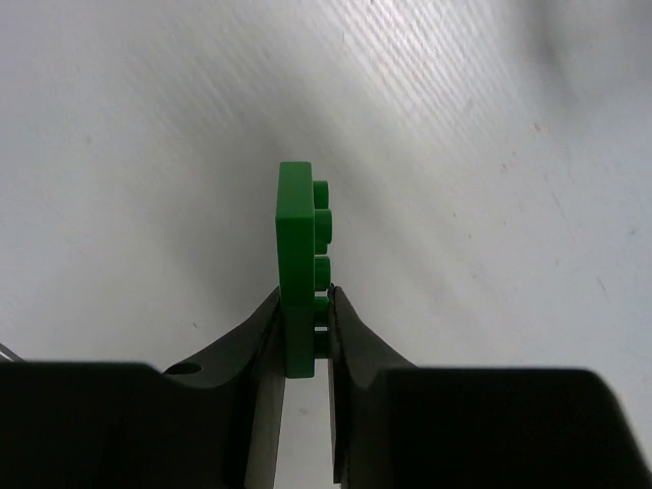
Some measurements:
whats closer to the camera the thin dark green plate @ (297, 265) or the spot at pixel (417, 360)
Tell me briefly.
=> The thin dark green plate @ (297, 265), by the look of it.
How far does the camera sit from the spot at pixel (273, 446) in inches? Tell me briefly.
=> Roughly 3.9 inches from the viewpoint.
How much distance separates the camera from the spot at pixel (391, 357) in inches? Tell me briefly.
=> The spot at pixel (391, 357) sits about 3.3 inches away.
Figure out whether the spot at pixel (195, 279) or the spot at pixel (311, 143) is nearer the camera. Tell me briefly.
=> It looks like the spot at pixel (311, 143) is nearer.
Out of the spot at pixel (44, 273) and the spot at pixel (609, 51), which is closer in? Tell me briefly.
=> The spot at pixel (609, 51).
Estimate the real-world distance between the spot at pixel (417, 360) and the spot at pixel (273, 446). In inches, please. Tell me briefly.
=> approx 5.9 inches
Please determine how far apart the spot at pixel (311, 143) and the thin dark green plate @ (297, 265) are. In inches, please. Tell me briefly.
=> I'd say 3.6 inches.
